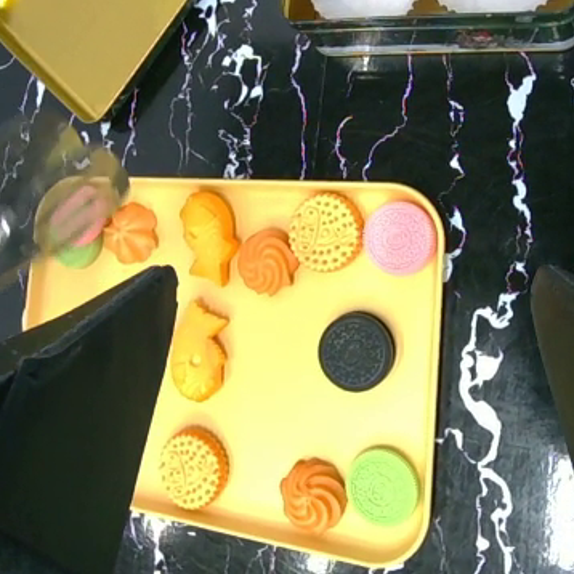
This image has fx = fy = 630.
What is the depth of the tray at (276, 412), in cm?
39.8
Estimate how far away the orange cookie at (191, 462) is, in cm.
39.2
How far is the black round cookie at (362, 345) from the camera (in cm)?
38.5
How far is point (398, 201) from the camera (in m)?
0.38
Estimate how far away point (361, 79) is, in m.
0.40
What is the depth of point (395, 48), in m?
0.39
